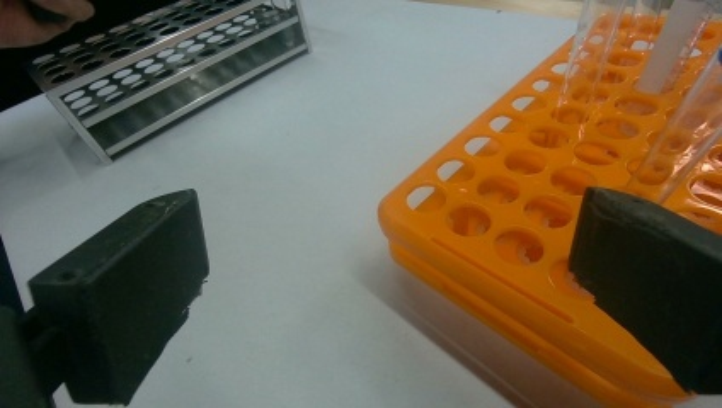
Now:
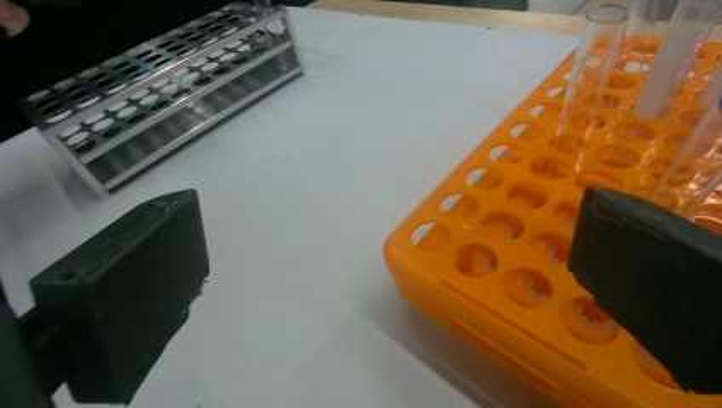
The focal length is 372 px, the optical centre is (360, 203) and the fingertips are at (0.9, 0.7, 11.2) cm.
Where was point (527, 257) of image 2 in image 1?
[520, 219]
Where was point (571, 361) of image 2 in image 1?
[557, 315]
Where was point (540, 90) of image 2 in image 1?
[544, 66]
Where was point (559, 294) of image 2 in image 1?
[550, 254]
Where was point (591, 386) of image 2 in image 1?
[577, 339]
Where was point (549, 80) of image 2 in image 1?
[553, 57]
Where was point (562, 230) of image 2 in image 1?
[557, 195]
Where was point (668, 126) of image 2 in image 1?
[670, 101]
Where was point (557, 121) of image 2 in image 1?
[558, 94]
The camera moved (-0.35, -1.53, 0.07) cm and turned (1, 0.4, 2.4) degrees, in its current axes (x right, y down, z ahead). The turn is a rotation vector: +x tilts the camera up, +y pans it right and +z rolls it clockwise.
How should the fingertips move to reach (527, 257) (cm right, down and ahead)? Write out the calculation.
Match in image 1: (520, 219)
Lens distortion: small
Without the rotation = (520, 219) rotated by (-1, -0.4, -2.4) degrees = (518, 219)
Disparity in y = 219 − 257 = -38 px
Pixels from centre = 219 − 203 = 16 px
Depth = (focal length × move down − pixels from centre × move ahead) ÷ disparity = (372 × (-1.53) − 16 × 0.07) ÷ (-38) = (-569.16 − 1.12) ÷ (-38) = -570.28 ÷ (-38) = 15.0 cm
Right of the camera = (x − centre x) × depth ÷ focal length = (527 − 360) × 15.0 ÷ 372 = 6.7 cm
Down from the camera = (y − centre y) × depth ÷ focal length = (257 − 203) × 15.0 ÷ 372 = 2.2 cm
From the fingertips = (right, down, depth) − fingertips = (6.7, 2.2, 15.0) − (0.9, 0.7, 11.2) = (5.8, 1.5, 3.8) cm
Between the fingers? no
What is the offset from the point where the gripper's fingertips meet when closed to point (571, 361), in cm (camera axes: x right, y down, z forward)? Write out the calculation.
Match in image 1: (557, 315)
Lens distortion: small
Without the rotation = (557, 315) rotated by (-1, -0.4, -2.4) degrees = (559, 313)
Disparity in y = 313 − 361 = -48 px
Pixels from centre = 313 − 203 = 110 px
Depth = (focal length × move down − pixels from centre × move ahead) ÷ disparity = (372 × (-1.53) − 110 × 0.07) ÷ (-48) = (-569.16 − 7.7) ÷ (-48) = -576.86 ÷ (-48) = 12.0 cm
Right of the camera = (x − centre x) × depth ÷ focal length = (571 − 360) × 12.0 ÷ 372 = 6.8 cm
Down from the camera = (y − centre y) × depth ÷ focal length = (361 − 203) × 12.0 ÷ 372 = 5.1 cm
From the fingertips = (right, down, depth) − fingertips = (6.8, 5.1, 12.0) − (0.9, 0.7, 11.2) = (5.9, 4.4, 0.8) cm
Between the fingers? no
